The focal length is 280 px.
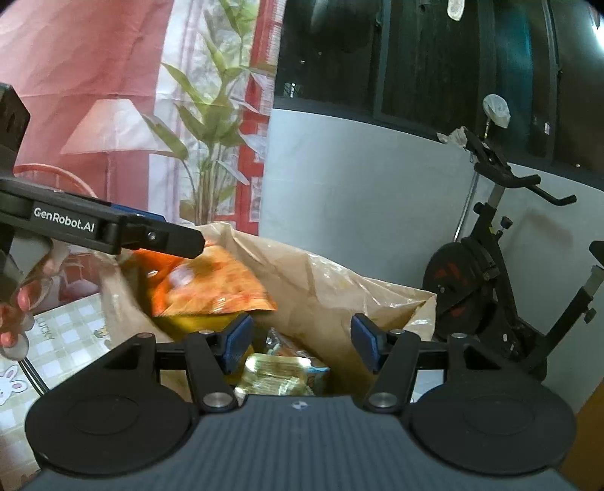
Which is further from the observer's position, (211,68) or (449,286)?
(449,286)

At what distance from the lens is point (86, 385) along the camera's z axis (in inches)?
1.94

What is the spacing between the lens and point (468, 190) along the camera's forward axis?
137.9 cm

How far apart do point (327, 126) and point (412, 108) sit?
0.564 metres

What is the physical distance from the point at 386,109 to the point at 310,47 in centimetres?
50.8

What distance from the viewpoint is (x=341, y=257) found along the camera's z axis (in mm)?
1366

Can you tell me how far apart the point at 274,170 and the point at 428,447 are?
46.45 inches

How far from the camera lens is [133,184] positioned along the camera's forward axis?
571 mm

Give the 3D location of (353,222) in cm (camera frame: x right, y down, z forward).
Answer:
(25.5, -12.8, 131.6)

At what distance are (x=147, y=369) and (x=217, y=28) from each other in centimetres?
81.7

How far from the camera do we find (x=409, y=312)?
25.0 centimetres

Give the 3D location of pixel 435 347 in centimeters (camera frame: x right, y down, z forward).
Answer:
(4.5, 3.3, 8.2)

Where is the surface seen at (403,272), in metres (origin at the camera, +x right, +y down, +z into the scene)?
(0.572, 0.128, 1.471)

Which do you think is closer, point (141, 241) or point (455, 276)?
point (141, 241)

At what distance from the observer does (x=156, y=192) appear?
62.6 centimetres

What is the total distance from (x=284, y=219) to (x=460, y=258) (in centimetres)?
82.9

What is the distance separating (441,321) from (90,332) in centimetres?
140.2

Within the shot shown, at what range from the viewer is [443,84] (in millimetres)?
1286

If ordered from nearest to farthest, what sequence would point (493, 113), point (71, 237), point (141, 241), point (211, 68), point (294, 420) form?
point (294, 420) → point (71, 237) → point (141, 241) → point (211, 68) → point (493, 113)

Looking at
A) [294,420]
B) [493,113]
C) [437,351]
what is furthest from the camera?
[493,113]

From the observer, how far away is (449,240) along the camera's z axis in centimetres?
145.9

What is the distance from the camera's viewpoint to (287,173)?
1.172 metres

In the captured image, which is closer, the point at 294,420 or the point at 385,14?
the point at 294,420
